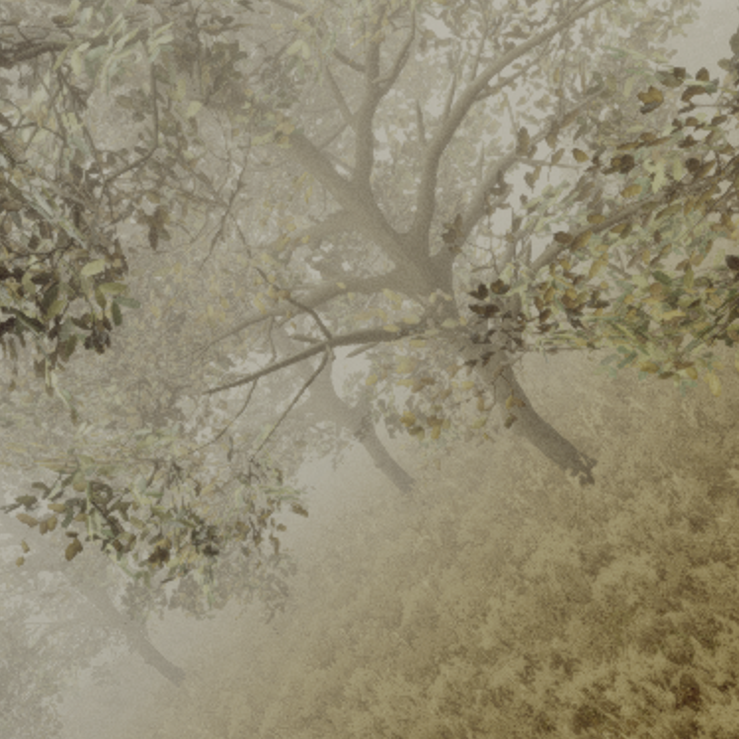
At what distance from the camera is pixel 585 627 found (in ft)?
15.7

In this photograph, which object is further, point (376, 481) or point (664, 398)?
point (376, 481)

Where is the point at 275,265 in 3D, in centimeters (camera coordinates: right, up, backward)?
(-109, 118, -783)

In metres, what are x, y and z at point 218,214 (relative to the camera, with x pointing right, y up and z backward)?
(-2.41, 2.42, -10.80)

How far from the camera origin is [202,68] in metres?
5.40

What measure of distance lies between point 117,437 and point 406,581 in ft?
17.4

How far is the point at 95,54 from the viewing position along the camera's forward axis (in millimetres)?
3917

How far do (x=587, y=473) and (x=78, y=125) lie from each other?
636 cm

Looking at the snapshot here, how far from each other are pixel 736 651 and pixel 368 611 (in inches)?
272

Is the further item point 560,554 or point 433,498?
point 433,498

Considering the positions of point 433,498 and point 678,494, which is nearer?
point 678,494

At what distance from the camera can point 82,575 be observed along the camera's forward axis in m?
13.6

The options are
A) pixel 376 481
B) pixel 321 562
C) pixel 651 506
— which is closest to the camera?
pixel 651 506

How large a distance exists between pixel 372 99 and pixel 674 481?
16.3 ft

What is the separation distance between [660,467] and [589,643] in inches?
84.5

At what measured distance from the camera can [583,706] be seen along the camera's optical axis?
16.1 ft

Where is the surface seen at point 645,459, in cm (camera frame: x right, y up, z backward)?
(303, -101, -670)

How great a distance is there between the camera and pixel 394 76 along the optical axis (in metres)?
6.66

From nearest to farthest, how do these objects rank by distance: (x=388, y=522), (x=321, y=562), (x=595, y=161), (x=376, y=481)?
(x=595, y=161) < (x=388, y=522) < (x=321, y=562) < (x=376, y=481)

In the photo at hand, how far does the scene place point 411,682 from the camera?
6889 mm

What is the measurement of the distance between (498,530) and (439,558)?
5.46 feet

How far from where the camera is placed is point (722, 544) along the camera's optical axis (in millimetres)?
4587

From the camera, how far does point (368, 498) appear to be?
53.1 ft
